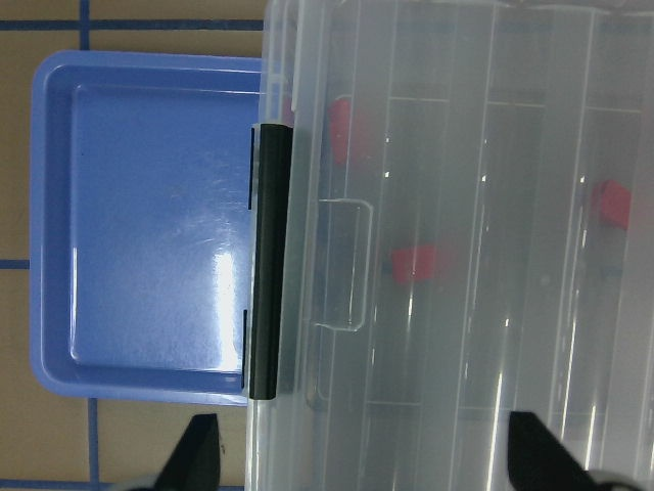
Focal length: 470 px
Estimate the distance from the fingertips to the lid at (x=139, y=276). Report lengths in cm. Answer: 38.1 centimetres
